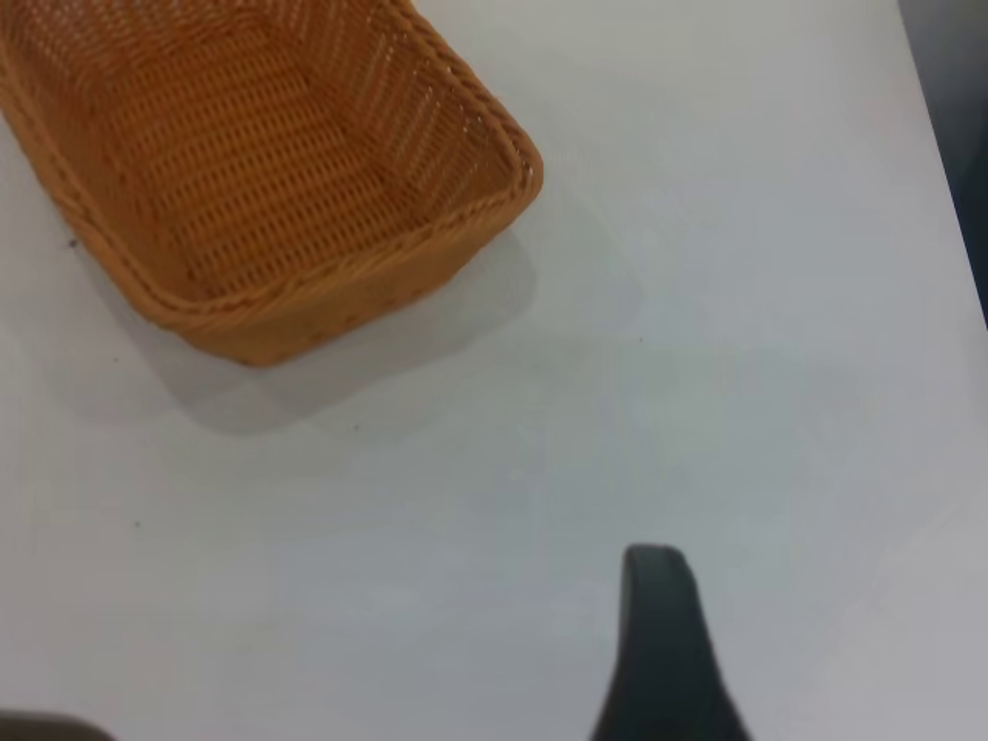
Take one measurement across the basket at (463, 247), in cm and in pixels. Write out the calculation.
Actual size ≈ 22.1 cm
Edge pixels: (39, 183), (542, 183)
Size in pixels = 542 - 39 = 503 px
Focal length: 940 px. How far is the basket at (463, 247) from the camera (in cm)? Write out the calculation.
Depth = focal length * actual size / size in pixels = 940 * 22.1 / 503 = 41.3 cm
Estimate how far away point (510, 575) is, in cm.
44.3
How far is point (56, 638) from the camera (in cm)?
41.3
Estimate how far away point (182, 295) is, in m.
0.48
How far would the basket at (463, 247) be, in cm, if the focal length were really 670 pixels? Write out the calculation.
Depth = focal length * actual size / size in pixels = 670 * 22.1 / 503 = 29.4 cm
